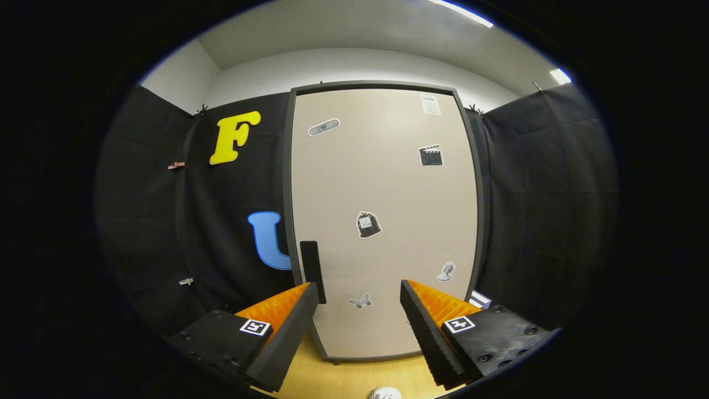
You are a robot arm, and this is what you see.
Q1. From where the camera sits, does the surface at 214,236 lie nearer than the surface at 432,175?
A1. No.

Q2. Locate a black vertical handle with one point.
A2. 312,270

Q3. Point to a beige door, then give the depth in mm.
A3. 388,183, 291 millimetres

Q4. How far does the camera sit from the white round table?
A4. No white round table in view.

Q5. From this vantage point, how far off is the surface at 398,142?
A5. About 288 millimetres.

